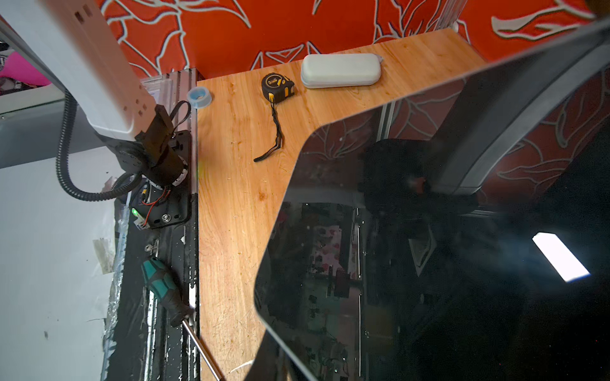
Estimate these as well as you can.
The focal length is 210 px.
Q1. How far into the scene is the white pouch at (341, 70), counting from the camera?
A. 4 in B. 9 in C. 19 in D. 2 in
A1. C.

Q2. So how long's the white pouch at (341, 70)?
A. 7 in B. 14 in C. 51 in D. 27 in
A2. A.

Q3. What's the camera depth reading for the tape measure at (277, 86)?
A. 19 in B. 6 in C. 13 in D. 8 in
A3. A.

